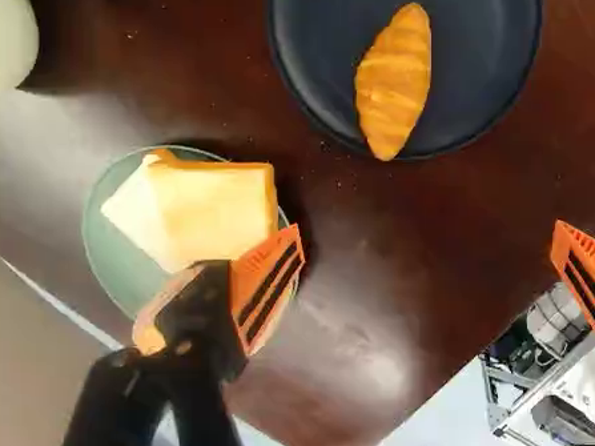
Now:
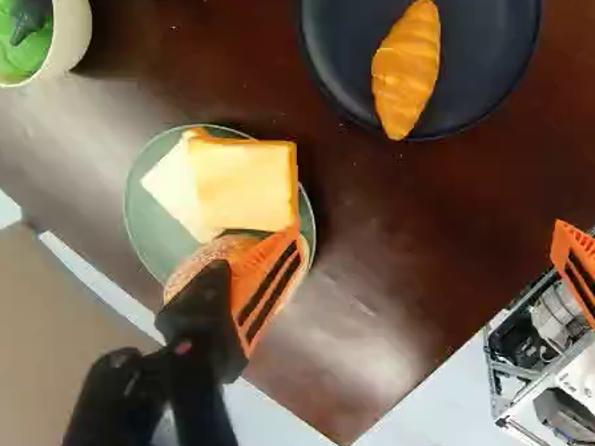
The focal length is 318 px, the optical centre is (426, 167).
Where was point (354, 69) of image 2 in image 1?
[335, 84]
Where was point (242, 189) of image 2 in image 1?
[214, 218]
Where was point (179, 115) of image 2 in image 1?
[141, 134]
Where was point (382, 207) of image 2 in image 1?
[371, 229]
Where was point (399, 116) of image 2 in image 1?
[388, 135]
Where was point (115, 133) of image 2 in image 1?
[70, 156]
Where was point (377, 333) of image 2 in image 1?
[370, 358]
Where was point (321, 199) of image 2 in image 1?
[304, 224]
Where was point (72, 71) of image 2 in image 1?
[19, 88]
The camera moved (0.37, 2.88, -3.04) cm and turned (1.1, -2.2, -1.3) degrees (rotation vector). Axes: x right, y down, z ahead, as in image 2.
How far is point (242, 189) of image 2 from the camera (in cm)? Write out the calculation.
In image 1: (214, 218)
Lens distortion: small
Corrected for the turn = (214, 218) rotated by (-1.1, 2.2, 1.3) degrees = (229, 218)
Shift in y = 218 − 189 = 29 px
Pixels from centre = 218 − 167 = 51 px
Depth = (focal length × move down − pixels from centre × move ahead) ÷ shift = (318 × 2.88 − 51 × (-3.04)) ÷ 29 = (915.84 − (-155.04)) ÷ 29 = 1070.88 ÷ 29 = 36.9 cm
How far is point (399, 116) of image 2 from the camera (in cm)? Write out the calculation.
In image 1: (388, 135)
Lens distortion: small
Corrected for the turn = (388, 135) rotated by (-1.1, 2.2, 1.3) degrees = (401, 141)
Shift in y = 141 − 116 = 25 px
Pixels from centre = 141 − 167 = -26 px
Depth = (focal length × move down − pixels from centre × move ahead) ÷ shift = (318 × 2.88 − (-26) × (-3.04)) ÷ 25 = (915.84 − 79.04) ÷ 25 = 836.8 ÷ 25 = 33.5 cm
